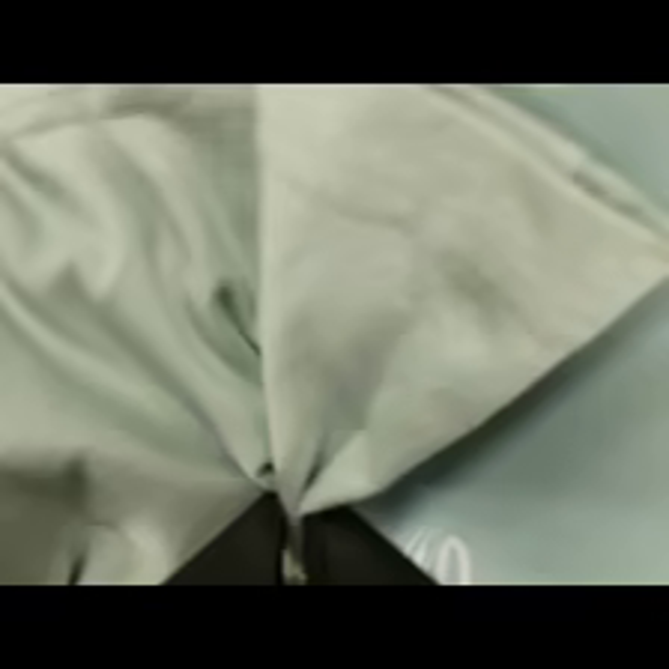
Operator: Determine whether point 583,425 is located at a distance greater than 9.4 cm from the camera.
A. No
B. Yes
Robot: B.
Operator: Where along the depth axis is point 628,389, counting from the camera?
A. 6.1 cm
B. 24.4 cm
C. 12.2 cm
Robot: C.
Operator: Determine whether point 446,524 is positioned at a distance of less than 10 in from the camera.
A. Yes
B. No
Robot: A.
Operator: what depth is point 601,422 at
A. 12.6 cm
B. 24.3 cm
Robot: A.
